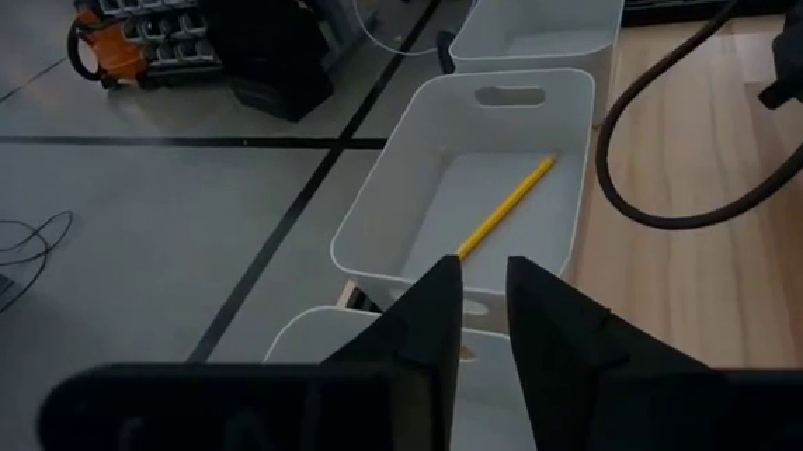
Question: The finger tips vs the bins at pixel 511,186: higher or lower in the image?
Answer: lower

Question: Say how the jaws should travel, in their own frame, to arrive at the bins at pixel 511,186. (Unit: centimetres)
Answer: right: 3.9 centimeters, down: 6.0 centimeters, forward: 26.0 centimeters

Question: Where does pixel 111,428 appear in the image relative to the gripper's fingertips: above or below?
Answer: below

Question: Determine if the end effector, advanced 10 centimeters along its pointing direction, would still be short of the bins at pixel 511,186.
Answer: yes

